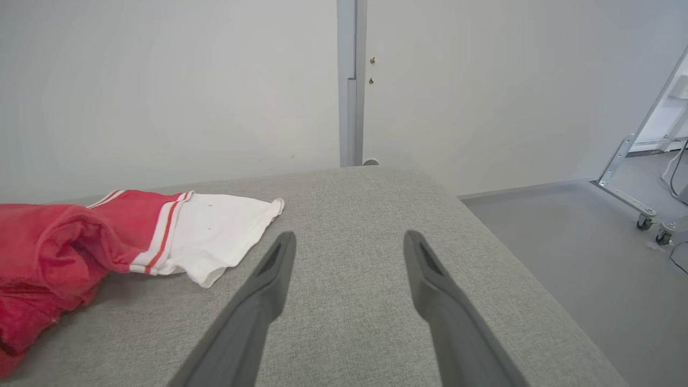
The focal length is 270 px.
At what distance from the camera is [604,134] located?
2.782 ft

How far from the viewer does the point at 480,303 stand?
240 mm

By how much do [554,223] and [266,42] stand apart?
105.0cm

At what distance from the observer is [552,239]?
0.861 meters

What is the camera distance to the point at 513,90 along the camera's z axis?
2.229ft

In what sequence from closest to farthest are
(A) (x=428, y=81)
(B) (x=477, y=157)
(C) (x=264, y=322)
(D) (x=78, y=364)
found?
(C) (x=264, y=322) < (D) (x=78, y=364) < (A) (x=428, y=81) < (B) (x=477, y=157)

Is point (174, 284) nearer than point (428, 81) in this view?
Yes

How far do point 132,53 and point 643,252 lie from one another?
1.413m

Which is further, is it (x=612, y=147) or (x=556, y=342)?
(x=612, y=147)

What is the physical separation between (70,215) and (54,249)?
0.085 ft

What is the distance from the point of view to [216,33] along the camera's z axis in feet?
1.402

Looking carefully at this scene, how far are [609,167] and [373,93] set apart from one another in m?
0.986

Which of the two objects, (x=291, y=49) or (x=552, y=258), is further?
(x=552, y=258)

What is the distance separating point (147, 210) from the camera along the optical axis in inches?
11.30

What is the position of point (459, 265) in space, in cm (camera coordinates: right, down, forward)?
(12.0, 5.5, 27.7)

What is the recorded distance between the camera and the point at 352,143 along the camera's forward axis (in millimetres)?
652

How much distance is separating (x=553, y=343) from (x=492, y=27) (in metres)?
0.656

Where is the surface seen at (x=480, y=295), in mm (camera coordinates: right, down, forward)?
(128, 77, 249)

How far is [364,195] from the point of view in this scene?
0.379 m

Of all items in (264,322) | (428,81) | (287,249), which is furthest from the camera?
(428,81)

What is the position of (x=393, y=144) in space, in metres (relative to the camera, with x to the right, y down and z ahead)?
(0.127, -0.181, 0.692)

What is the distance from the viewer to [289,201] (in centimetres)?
35.1

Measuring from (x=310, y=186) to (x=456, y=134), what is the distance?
1.693 ft
